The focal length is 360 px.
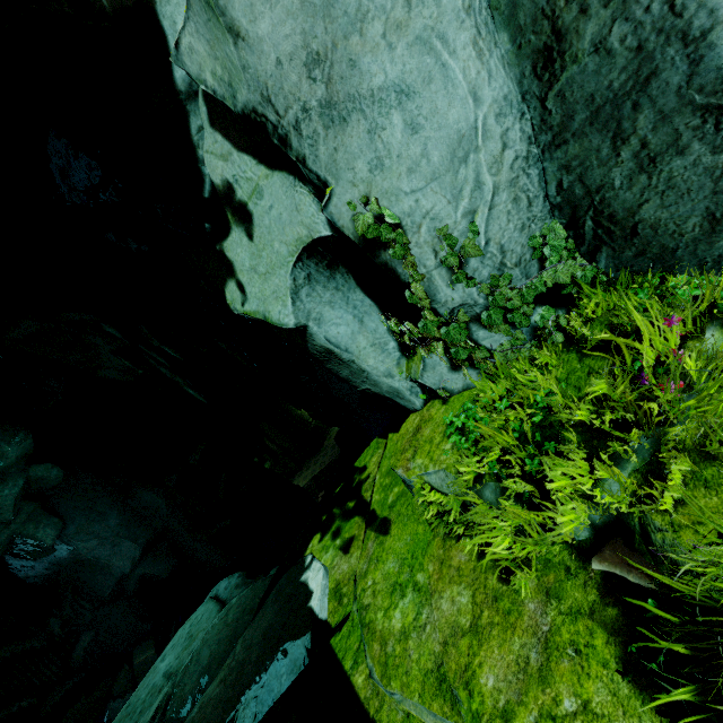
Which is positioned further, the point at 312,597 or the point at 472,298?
the point at 312,597

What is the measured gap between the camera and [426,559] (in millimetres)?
3787

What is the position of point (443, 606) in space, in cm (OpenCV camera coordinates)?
(72, 216, 319)

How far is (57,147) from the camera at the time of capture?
4473mm

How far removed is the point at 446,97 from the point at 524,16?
1.96 feet

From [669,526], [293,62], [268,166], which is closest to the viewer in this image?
[669,526]

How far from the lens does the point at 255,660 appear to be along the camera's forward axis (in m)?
5.59

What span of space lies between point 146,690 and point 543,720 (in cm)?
1179

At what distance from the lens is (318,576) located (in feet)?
19.4

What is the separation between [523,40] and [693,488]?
2.97 metres

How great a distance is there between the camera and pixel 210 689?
6184 millimetres

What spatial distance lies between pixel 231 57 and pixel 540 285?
3.14m

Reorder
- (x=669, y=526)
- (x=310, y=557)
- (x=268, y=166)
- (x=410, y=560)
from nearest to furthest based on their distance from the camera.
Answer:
(x=669, y=526) < (x=268, y=166) < (x=410, y=560) < (x=310, y=557)

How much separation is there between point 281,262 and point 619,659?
13.4 feet

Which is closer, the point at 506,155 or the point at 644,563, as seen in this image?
the point at 644,563

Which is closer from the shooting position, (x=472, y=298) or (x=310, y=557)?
(x=472, y=298)

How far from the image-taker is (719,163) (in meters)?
2.14

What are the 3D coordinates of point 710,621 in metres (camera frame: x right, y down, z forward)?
(1.73, 1.29, 1.79)

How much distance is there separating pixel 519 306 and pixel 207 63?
3419mm

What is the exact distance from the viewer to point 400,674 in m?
3.34

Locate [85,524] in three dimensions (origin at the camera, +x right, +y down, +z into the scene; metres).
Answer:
(-12.20, 7.21, 15.97)

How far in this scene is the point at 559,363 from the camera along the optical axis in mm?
3119

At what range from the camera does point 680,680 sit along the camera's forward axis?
63.3 inches
